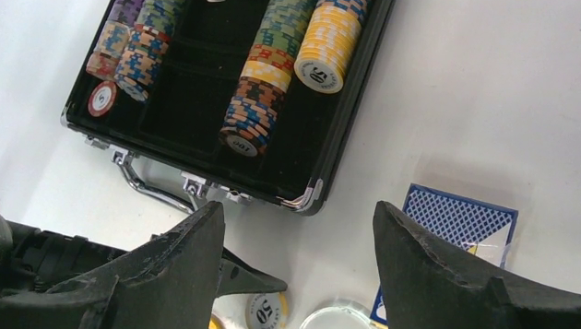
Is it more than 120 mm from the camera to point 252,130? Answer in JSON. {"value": true}
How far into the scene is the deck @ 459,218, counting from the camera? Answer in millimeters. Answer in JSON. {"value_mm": 237}
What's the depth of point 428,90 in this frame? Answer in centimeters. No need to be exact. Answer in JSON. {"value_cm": 29}
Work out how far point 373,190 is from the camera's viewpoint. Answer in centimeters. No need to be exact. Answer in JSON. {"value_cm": 29}
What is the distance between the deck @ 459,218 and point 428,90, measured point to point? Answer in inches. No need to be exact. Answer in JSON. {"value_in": 4}
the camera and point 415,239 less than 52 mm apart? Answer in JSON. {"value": false}
